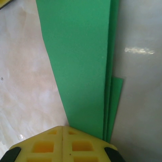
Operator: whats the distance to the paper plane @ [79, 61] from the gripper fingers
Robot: That's about 5.3 centimeters.
